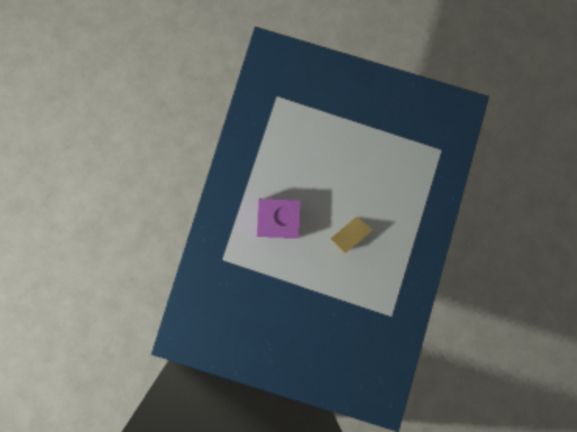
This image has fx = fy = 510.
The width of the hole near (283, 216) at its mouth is 3.9 centimetres.
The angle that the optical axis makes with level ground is 85°.
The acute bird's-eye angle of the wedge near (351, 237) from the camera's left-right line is 40°.
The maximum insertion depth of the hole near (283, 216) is 0.7 centimetres.
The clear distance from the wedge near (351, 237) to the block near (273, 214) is 7.2 centimetres.
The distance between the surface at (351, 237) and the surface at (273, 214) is 17.1 centimetres.
